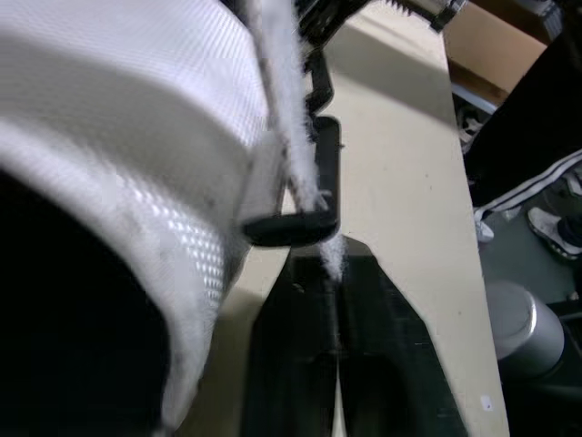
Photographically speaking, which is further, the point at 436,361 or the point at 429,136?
the point at 429,136

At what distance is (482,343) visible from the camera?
0.457 ft

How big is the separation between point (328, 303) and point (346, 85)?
17.1 cm

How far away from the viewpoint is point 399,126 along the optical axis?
20.5 centimetres

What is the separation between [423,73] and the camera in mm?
260

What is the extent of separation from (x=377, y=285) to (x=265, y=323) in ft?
0.073

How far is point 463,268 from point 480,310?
0.065ft

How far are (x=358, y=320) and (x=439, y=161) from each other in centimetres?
16.6

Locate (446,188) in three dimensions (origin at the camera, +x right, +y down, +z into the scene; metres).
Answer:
(0.083, -0.016, 0.190)

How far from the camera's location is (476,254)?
170 millimetres

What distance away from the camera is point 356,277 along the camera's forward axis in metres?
0.068

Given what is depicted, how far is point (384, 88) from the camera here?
0.222m

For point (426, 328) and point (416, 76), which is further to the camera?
point (416, 76)

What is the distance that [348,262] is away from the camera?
0.072m

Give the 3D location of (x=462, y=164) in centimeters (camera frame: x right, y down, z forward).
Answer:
(10.2, -3.3, 21.1)

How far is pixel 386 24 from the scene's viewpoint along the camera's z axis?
27.9cm

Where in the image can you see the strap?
[291,172]

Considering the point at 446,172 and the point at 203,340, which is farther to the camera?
the point at 446,172
